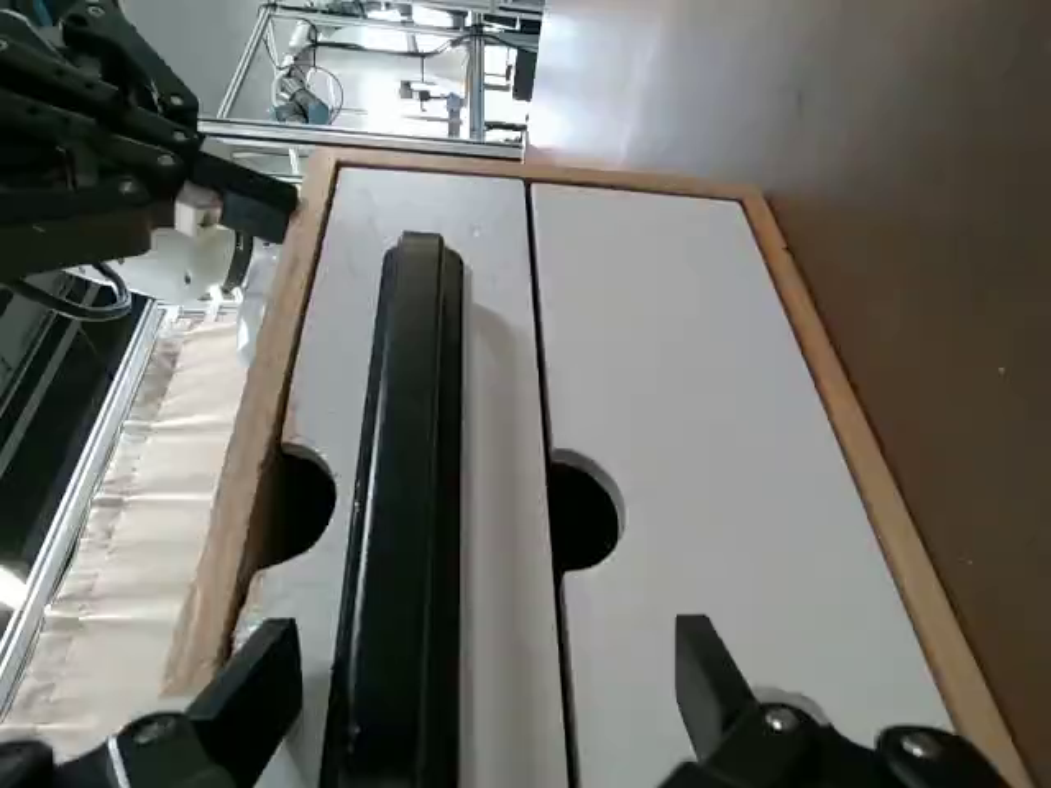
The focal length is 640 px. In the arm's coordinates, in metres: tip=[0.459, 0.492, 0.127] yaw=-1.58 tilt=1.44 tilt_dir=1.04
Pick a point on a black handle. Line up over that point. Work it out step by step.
Black handle: at (393, 509)
Where the gripper would land: (982, 619)
Error right in the picture ≈ 0.017 m, after correcting for the viewing angle (in raw pixels, the point is left of the landing spot)
Error up in the picture ≈ 0.023 m
Picture right, in the arm's axes = (cos(yaw), sin(yaw)) = (cos(-1.58), sin(-1.58)) = (-0.009, -1.000)
Picture up, in the arm's axes = (-sin(yaw), cos(yaw)) = (1.000, -0.009)
Move = error right · picture right + error up · picture up = 0.017 · (-0.009, -1.000) + 0.023 · (1.000, -0.009) = (0.023, -0.017) m
Target = tip + move = (0.459, 0.492) + (0.023, -0.017) = (0.482, 0.475) m
Distance to move = √(0.023² + (-0.017)²) = 0.029 m
Lined up before moving (within 0.02 m)? 0.029 ≥ 0.02, so no
